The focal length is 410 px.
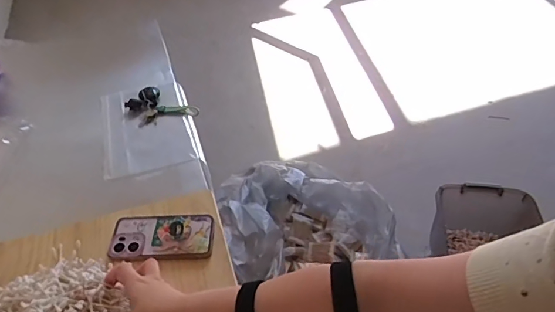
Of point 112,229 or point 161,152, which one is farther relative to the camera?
point 161,152

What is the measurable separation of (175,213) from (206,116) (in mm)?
845

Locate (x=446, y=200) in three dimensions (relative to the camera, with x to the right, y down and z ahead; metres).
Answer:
(0.462, 0.121, 1.129)

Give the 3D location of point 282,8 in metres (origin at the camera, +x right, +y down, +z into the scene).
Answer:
(0.028, -0.815, 2.287)

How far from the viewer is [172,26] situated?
1.832 meters

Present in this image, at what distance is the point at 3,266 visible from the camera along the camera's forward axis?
0.643 metres

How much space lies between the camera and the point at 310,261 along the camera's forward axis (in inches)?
43.78

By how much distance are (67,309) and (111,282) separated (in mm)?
60

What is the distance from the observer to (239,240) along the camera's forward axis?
107.3cm

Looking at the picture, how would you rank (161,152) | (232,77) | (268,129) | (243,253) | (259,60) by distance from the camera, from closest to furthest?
(161,152)
(243,253)
(268,129)
(232,77)
(259,60)

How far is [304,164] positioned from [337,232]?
227 mm

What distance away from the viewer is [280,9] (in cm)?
227.5

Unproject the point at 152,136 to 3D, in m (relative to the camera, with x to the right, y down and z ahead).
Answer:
(-0.275, -0.042, 0.912)

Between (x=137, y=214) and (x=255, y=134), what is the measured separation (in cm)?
87.8

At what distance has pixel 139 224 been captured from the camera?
67.9 centimetres

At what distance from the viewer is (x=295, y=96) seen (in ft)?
6.101

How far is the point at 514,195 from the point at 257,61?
4.279 ft

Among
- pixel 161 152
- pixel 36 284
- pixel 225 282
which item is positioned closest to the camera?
pixel 36 284

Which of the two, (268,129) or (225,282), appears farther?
(268,129)

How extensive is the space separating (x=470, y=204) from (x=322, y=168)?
0.423 m

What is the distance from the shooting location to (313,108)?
180.6 centimetres

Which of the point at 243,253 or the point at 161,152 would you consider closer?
the point at 161,152

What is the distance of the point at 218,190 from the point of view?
4.117 feet
